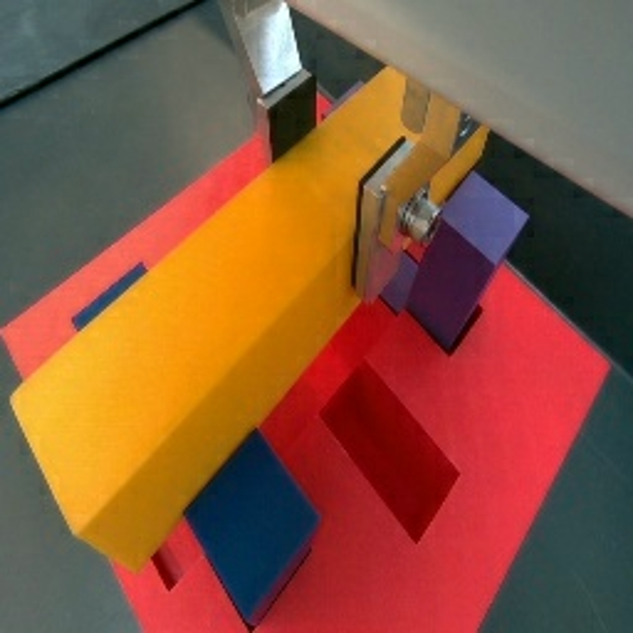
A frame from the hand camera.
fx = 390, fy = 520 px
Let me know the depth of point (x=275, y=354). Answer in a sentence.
As far as I can tell, point (x=275, y=354) is 117 mm from the camera.

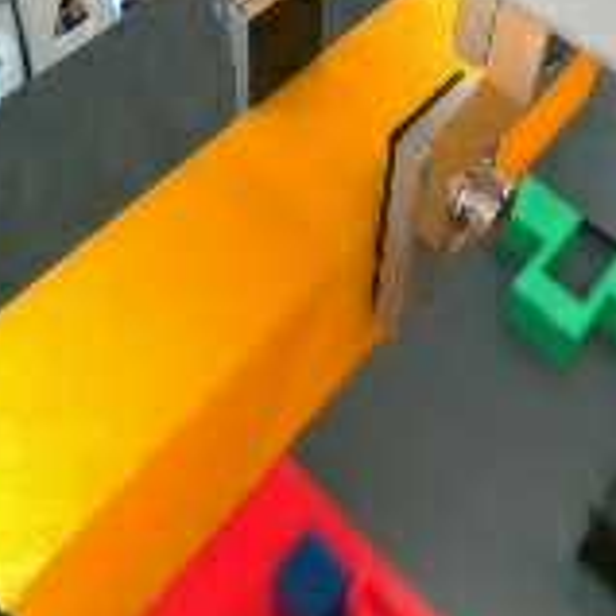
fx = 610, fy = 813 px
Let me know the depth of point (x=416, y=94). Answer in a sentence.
As far as I can tell, point (x=416, y=94) is 158 mm from the camera.

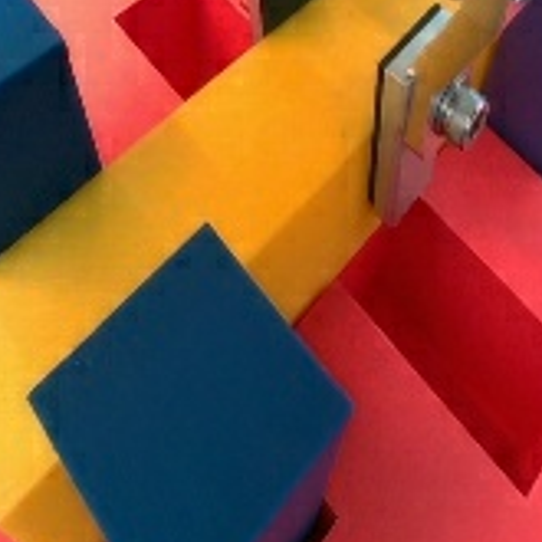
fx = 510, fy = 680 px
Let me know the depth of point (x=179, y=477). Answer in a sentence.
As far as I can tell, point (x=179, y=477) is 68 mm from the camera.

